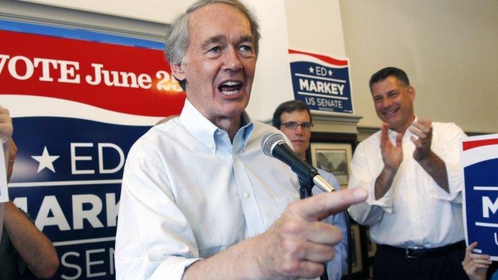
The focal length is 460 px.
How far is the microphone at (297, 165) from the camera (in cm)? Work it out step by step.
Edge pixels: (266, 134), (324, 192)
True size across the view ≈ 20.3 cm
Apparent size = √((324 - 266)² + (192 - 134)²) = 82 px
Depth = focal length · true size / apparent size = 460 · 20.3 / 82 = 113.9 cm
